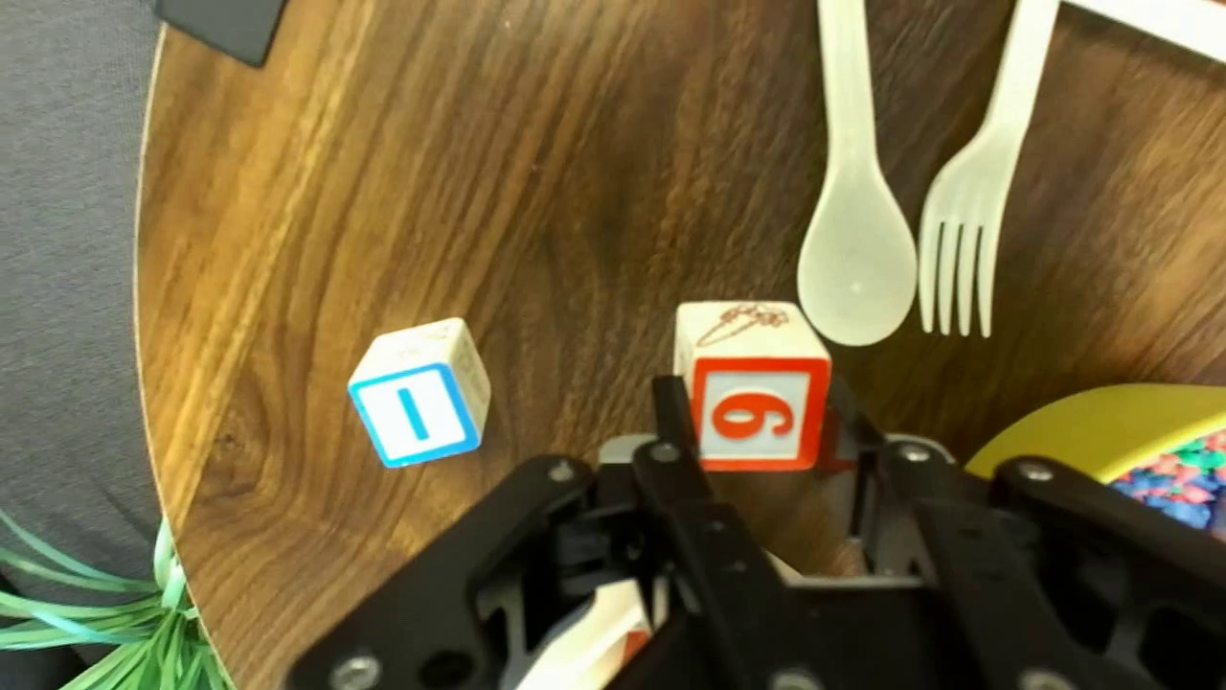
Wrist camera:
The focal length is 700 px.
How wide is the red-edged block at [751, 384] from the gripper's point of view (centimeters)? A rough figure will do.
3 cm
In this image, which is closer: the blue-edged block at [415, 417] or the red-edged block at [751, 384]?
the red-edged block
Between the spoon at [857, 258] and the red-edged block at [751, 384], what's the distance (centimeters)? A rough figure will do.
8 cm
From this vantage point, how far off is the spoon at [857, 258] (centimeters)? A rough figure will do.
21 cm
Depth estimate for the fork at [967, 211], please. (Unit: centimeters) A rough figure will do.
21 cm
